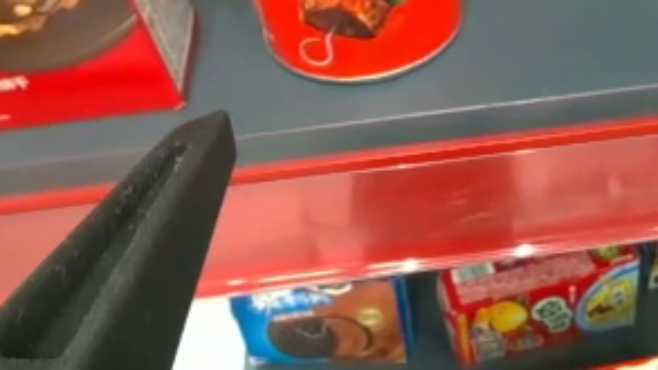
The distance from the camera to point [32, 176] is 22 cm.
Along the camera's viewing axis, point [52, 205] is 22 cm out.
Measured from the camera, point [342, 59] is 22 cm away.
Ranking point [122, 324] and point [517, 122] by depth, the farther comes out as point [517, 122].
